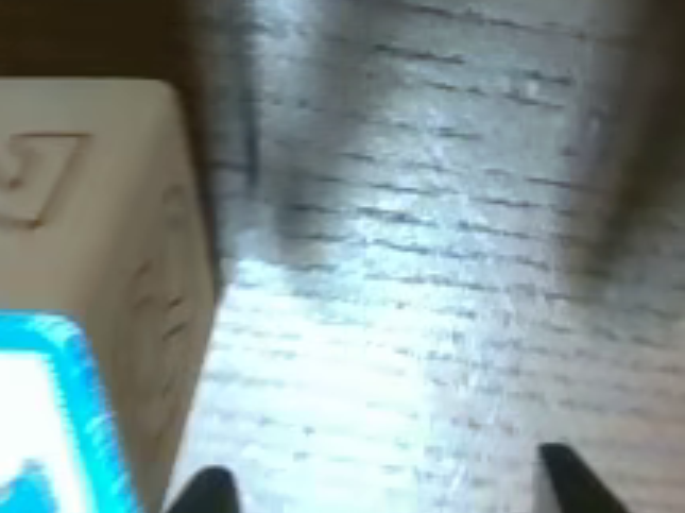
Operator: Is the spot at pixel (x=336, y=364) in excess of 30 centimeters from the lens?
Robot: Nope
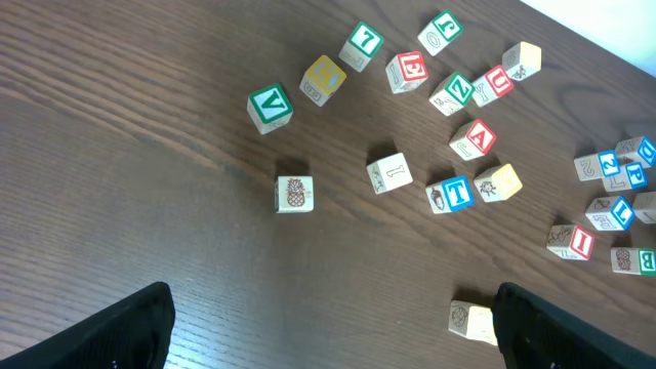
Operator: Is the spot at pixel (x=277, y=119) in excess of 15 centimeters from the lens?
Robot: Yep
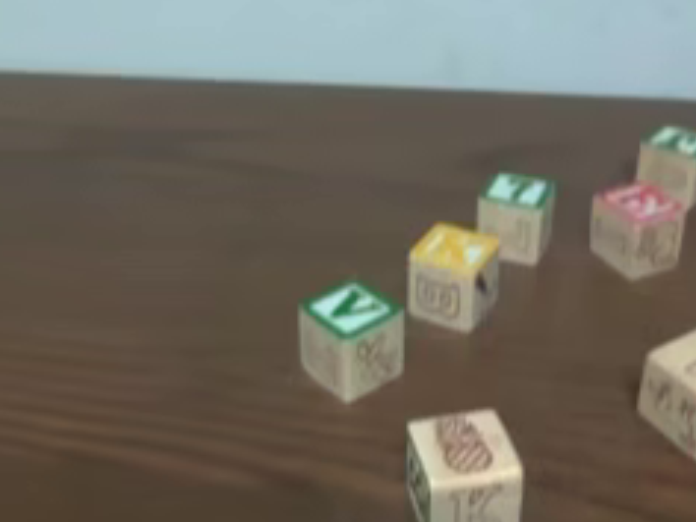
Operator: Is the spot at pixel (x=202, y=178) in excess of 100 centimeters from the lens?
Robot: Nope
